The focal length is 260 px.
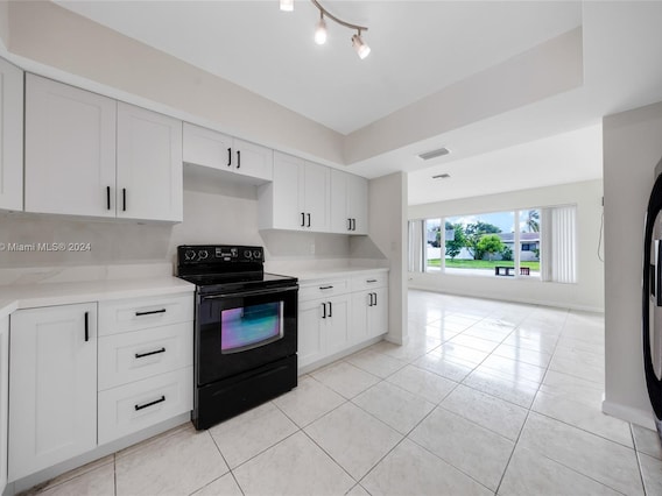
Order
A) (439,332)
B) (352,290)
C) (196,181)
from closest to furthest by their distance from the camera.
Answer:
(196,181) → (352,290) → (439,332)

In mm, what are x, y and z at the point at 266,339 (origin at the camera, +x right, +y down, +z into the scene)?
(-540, 744, 2061)

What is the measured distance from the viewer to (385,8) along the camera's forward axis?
152cm

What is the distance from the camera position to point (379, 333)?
3.31 metres

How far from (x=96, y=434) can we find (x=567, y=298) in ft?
23.9

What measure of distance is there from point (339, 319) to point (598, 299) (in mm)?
5462

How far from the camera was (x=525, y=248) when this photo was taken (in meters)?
6.16

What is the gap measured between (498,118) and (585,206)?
4.82 metres

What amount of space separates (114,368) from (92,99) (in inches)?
67.0

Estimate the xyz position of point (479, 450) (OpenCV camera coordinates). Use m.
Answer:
(0.89, 1.24, 1.65)

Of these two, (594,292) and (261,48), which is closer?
(261,48)

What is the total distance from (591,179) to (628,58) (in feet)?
16.0

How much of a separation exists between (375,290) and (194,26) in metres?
2.91

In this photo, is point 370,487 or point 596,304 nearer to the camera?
point 370,487

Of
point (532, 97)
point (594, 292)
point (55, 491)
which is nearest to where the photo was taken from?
point (55, 491)

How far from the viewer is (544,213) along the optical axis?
5.87 m

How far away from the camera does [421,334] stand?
3763mm

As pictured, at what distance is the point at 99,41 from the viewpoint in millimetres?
1504

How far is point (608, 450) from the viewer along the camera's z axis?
1685 millimetres

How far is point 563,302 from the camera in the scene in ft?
18.2

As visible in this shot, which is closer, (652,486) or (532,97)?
(652,486)

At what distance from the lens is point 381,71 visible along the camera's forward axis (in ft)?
6.70

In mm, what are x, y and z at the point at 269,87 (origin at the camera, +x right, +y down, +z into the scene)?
(-542, -1370, 2185)
